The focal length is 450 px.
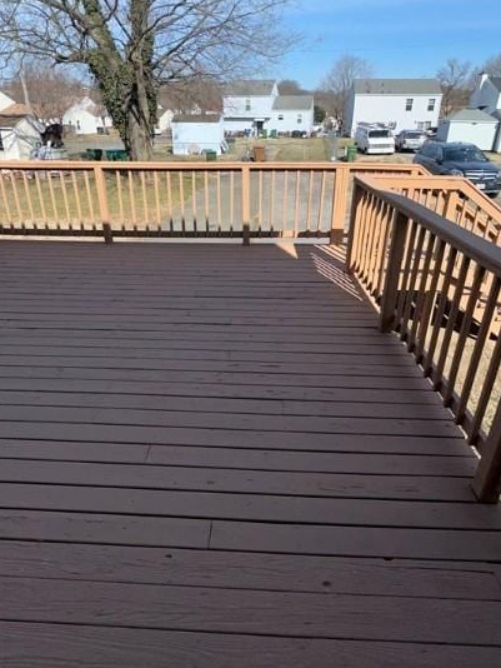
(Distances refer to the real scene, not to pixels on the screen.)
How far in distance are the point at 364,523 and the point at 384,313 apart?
1.57 meters

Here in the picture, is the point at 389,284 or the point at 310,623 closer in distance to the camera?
the point at 310,623

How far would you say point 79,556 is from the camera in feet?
4.72

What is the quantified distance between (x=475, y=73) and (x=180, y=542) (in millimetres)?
55882

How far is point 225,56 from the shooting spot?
33.9 ft

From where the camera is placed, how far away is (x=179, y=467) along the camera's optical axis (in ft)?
5.86

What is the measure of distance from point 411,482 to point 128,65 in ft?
39.4

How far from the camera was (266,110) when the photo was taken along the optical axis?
41055 mm

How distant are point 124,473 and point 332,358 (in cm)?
131

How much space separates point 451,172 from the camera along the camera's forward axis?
44.2ft

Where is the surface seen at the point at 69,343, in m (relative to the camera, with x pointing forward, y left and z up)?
(2.72, 1.11, -0.05)

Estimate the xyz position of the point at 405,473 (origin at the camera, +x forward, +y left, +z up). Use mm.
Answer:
(1755, -592, -529)

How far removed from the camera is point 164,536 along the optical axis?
4.93 feet

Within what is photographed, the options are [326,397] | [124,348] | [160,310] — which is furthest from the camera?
[160,310]

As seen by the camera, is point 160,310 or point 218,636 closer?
point 218,636

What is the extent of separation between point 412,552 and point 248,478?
1.98 ft

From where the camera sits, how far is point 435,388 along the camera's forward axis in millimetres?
2232

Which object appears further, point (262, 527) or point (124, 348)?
point (124, 348)

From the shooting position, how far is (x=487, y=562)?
4.66 ft

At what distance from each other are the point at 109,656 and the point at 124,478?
24.3 inches

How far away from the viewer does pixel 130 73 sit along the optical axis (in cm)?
1071

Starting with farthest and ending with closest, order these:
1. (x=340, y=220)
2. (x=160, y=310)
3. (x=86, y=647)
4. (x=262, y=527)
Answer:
(x=340, y=220)
(x=160, y=310)
(x=262, y=527)
(x=86, y=647)

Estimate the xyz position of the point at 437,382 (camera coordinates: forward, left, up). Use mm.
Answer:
(2210, -912, -229)
